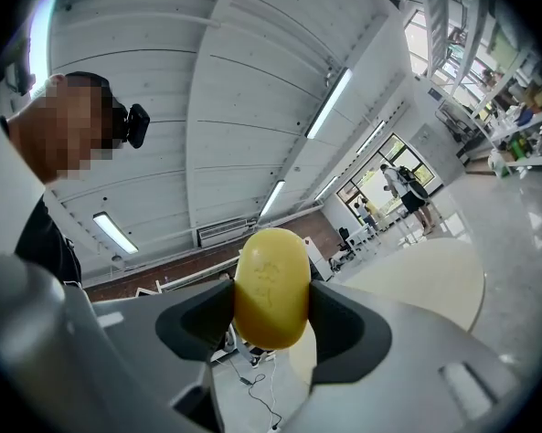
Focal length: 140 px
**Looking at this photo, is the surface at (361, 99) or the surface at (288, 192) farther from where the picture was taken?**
the surface at (288, 192)

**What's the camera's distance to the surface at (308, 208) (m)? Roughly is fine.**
6.0 m

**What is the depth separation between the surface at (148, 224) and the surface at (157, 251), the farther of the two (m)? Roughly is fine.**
0.9 m

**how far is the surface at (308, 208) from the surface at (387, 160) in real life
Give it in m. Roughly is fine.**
3.8 m

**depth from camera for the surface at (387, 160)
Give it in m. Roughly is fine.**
4.1 m

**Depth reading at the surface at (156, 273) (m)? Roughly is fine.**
2.8 m

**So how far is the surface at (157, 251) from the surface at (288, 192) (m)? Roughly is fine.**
4.2 m

